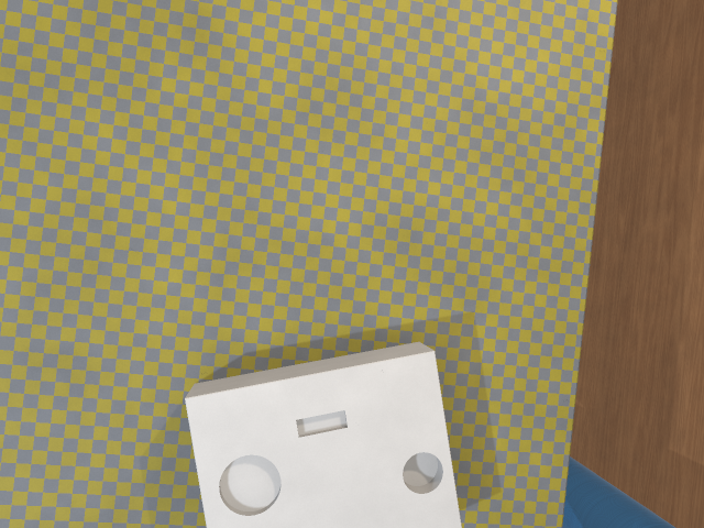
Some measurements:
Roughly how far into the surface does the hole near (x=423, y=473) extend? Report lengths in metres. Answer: ~0.01 m
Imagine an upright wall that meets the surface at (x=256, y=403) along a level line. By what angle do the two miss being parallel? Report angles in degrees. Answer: ~90°
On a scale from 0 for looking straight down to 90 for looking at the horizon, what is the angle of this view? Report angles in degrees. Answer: ~8°
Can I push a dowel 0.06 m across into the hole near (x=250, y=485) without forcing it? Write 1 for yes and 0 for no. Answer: 0
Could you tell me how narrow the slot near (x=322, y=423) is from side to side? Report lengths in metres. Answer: ~0.01 m
